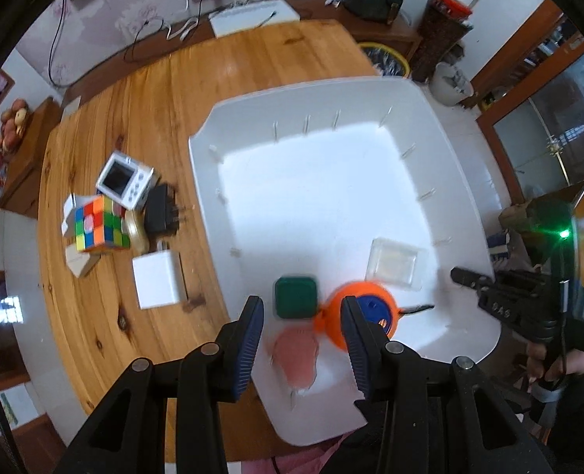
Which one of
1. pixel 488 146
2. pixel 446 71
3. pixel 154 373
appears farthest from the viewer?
pixel 488 146

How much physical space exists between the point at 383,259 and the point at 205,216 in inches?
7.59

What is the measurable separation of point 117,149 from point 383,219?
0.385 m

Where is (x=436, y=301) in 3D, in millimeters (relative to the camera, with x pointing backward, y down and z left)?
(-252, 79, -179)

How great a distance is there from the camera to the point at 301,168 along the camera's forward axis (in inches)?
10.65

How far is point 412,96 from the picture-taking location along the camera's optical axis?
0.687 feet

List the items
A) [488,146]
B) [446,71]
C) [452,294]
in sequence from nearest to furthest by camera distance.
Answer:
[452,294] < [446,71] < [488,146]

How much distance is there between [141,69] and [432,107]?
1.400 meters

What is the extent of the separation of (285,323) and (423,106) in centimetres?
27.8

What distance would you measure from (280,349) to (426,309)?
171mm

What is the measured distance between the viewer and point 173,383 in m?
0.061

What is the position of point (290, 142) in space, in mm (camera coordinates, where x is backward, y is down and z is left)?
(-275, -114, 2)

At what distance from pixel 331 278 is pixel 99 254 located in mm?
303

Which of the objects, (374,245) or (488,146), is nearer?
(374,245)

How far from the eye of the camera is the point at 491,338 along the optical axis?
0.564 feet

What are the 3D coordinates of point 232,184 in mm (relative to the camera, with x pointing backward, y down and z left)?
(-265, -60, 68)

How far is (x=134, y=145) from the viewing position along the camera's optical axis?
0.273 m

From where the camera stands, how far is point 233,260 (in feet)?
0.739

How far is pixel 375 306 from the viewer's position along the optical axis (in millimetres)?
217

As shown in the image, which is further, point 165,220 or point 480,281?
point 165,220

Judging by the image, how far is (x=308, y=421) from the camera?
17.6 cm

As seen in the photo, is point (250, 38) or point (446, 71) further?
point (446, 71)

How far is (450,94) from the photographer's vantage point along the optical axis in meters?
0.959
